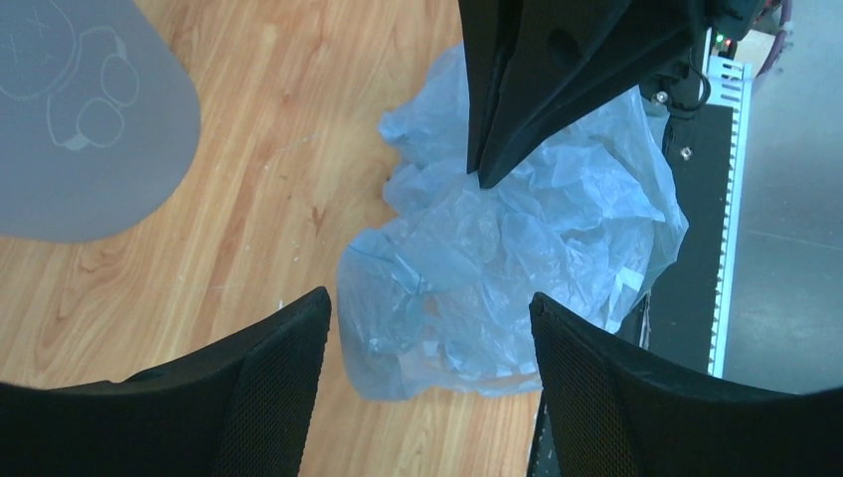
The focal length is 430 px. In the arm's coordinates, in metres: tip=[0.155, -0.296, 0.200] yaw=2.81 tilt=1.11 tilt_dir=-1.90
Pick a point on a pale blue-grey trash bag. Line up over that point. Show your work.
Pale blue-grey trash bag: pixel (572, 234)
Going straight down, the gripper lands at: (427, 296)
Offset right in the image ≈ 0.077 m
Offset up in the image ≈ 0.043 m
Image right, in the arm's axes = (cos(yaw), sin(yaw)) = (cos(2.81), sin(2.81)) = (-0.946, 0.326)
Image up, in the arm's axes = (-sin(yaw), cos(yaw)) = (-0.326, -0.946)
Move = offset right · image right + offset up · image up = 0.077 · (-0.946, 0.326) + 0.043 · (-0.326, -0.946) = (-0.087, -0.016) m
New position = tip + move = (0.155, -0.296) + (-0.087, -0.016) = (0.068, -0.312) m
Distance to move = √((-0.087)² + (-0.016)²) = 0.088 m
Lined up already (within 0.02 m)? 0.088 ≥ 0.02, so no
